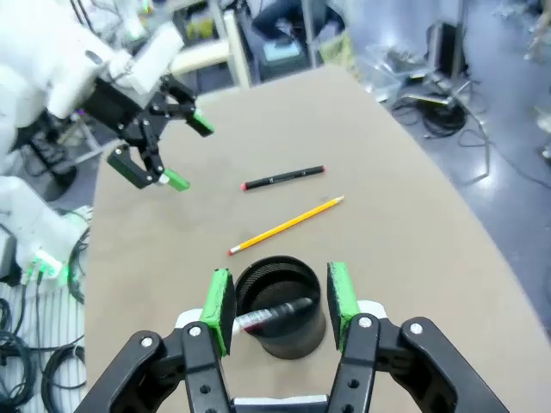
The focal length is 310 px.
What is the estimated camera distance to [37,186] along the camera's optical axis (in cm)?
206.4

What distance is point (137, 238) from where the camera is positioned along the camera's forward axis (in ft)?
1.54

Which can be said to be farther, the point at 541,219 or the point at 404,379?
the point at 541,219

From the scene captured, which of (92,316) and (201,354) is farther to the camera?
(92,316)

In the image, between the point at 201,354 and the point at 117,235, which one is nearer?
the point at 201,354

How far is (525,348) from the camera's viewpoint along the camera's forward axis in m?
0.26

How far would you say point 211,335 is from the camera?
10.1 cm

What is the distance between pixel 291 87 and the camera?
2.122 ft

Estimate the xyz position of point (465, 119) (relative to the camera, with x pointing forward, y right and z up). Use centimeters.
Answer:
(167.8, 120.6, 59.8)

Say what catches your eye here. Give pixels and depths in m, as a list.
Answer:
- silvery pen (276,316): 0.257 m
- holder (278,266): 0.300 m

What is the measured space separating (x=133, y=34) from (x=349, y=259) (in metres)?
2.00

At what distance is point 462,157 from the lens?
157.9 centimetres

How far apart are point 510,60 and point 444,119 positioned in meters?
1.55

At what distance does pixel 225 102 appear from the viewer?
659mm

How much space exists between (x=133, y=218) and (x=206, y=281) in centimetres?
19.8

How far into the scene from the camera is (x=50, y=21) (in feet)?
0.72

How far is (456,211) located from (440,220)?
3.3 centimetres

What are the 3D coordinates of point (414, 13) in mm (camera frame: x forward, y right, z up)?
(2384, 1342, 1937)
